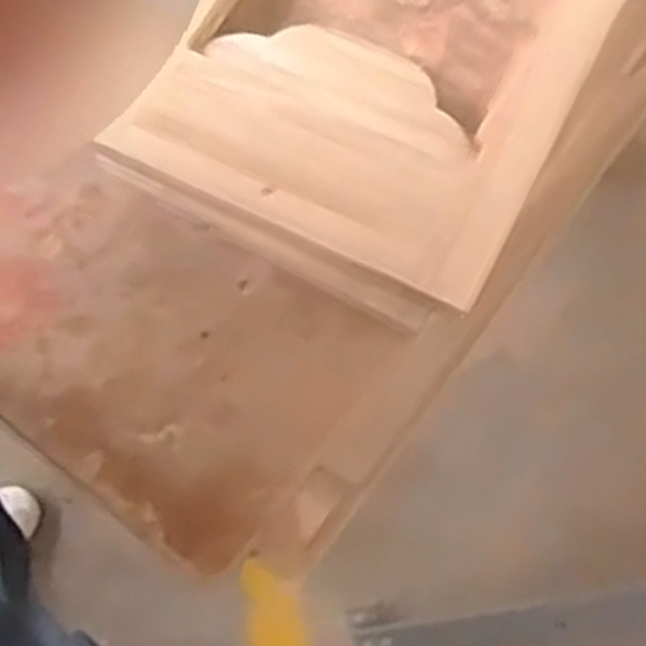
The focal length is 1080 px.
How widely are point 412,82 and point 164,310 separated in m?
0.28

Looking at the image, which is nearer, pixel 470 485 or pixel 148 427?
pixel 148 427

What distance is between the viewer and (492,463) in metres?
1.74

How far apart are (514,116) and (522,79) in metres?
0.06

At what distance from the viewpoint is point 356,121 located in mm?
871

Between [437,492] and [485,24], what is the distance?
2.908 ft

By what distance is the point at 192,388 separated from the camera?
0.83 meters

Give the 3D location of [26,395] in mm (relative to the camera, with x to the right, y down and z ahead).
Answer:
(-223, 54, 815)

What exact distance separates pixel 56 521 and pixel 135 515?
841 millimetres

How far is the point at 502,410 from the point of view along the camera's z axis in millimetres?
1682

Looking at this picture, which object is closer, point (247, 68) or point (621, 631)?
point (247, 68)

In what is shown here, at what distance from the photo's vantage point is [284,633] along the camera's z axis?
1.47m

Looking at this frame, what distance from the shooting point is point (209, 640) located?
148.7 cm

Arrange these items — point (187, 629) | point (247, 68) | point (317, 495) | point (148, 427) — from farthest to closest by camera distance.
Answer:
point (187, 629) > point (317, 495) > point (247, 68) > point (148, 427)

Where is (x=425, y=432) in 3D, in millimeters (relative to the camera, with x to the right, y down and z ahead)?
(152, 161, 1603)

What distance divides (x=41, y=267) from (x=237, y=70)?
0.747 ft

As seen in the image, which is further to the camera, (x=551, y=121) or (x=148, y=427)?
(x=551, y=121)

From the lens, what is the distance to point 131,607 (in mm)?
1532

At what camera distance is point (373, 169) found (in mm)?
859

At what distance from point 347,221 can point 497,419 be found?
2.949 feet

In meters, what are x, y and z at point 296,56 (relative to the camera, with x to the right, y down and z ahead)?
(-0.022, -0.225, 0.898)

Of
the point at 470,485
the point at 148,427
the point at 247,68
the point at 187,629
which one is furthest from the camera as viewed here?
the point at 470,485

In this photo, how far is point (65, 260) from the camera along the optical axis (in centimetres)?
85.6
